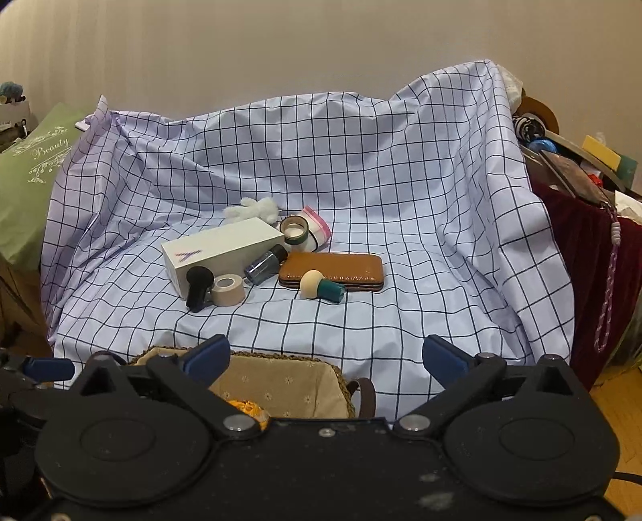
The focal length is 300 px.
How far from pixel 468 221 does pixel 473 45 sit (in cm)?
47.7

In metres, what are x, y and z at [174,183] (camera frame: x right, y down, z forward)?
(-0.354, -0.185, 0.600)

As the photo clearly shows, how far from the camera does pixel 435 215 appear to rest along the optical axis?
0.582 meters

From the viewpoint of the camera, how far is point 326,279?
39.3 centimetres

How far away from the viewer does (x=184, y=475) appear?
0.037 m

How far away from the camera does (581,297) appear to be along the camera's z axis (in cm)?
26.0

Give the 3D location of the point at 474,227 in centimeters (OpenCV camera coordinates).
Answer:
(23.9, -6.1, 45.4)

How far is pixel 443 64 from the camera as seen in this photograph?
1.809 feet

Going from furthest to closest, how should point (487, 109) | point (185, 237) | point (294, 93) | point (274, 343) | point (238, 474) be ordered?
point (294, 93) → point (487, 109) → point (185, 237) → point (274, 343) → point (238, 474)

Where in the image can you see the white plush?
(257, 211)

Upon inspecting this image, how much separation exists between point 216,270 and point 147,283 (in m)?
0.135

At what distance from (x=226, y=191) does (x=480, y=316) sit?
549 mm

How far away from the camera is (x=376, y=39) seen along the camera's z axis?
532mm

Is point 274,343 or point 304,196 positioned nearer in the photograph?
point 274,343

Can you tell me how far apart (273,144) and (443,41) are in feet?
1.578

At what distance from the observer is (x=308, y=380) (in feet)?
1.043

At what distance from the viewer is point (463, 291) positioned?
388mm

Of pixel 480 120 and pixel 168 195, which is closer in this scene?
pixel 480 120
